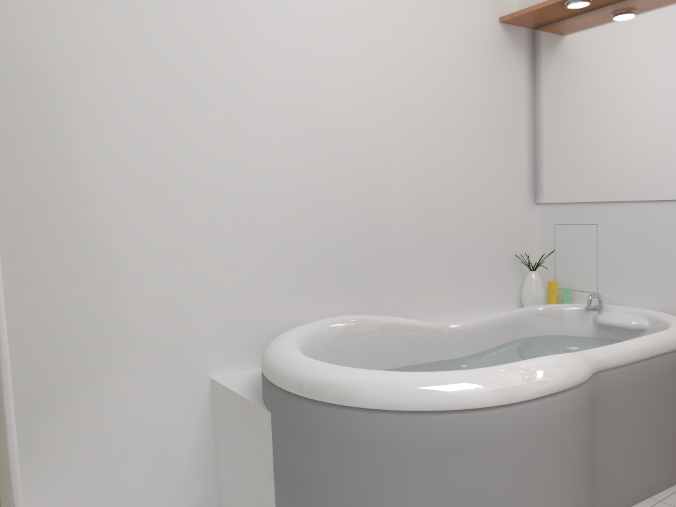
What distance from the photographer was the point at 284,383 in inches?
63.3

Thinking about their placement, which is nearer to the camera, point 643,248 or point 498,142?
point 643,248

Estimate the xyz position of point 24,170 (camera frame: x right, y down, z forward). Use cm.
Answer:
(-92, -24, 172)

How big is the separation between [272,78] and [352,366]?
112 cm

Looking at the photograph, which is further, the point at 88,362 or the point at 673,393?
the point at 673,393

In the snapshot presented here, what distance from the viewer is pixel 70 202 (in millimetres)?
1790

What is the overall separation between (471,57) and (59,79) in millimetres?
1804

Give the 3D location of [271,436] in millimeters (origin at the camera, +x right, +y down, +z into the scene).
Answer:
(-194, 535, 1715)

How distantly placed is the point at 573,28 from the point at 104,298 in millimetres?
2424

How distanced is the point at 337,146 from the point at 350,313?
0.68m

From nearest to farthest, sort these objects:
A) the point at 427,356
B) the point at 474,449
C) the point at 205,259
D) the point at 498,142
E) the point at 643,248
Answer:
the point at 474,449, the point at 205,259, the point at 427,356, the point at 643,248, the point at 498,142

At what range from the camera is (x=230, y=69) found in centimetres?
206

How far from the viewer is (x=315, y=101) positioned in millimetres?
2268

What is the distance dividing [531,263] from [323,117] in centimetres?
136

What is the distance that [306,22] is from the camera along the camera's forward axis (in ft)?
7.31

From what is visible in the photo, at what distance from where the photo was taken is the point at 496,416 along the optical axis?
4.67 feet

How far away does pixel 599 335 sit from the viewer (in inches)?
105

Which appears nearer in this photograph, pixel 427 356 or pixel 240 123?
pixel 240 123

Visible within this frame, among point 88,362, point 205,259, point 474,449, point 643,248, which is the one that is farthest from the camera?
point 643,248

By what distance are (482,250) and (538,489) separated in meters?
1.50

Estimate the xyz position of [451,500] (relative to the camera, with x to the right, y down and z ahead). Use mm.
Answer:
(275, 600, 1424)

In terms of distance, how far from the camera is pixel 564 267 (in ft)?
9.72

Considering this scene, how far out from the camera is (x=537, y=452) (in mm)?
1477
